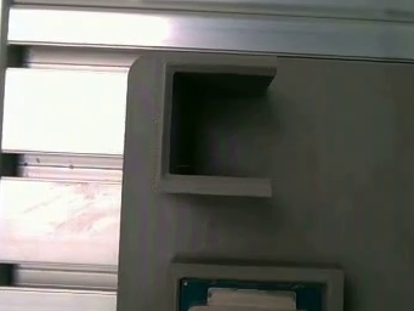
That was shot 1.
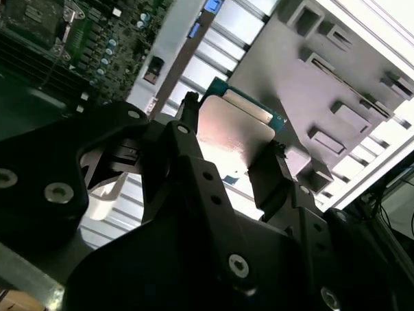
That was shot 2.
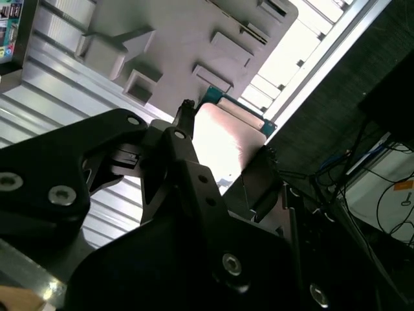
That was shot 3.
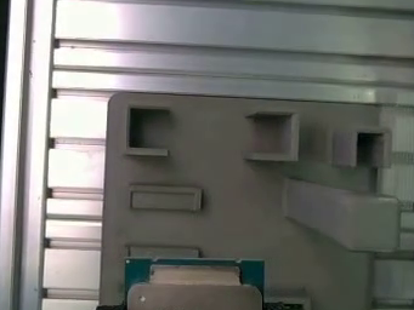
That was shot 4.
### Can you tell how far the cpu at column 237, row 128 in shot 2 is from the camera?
About 14 centimetres.

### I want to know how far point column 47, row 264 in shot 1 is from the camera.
Somewhere near 18 centimetres.

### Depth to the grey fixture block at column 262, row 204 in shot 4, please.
Maybe 39 centimetres.

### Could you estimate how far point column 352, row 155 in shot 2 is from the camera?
That's 43 centimetres.

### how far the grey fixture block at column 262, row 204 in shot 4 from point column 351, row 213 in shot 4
Close to 14 centimetres.

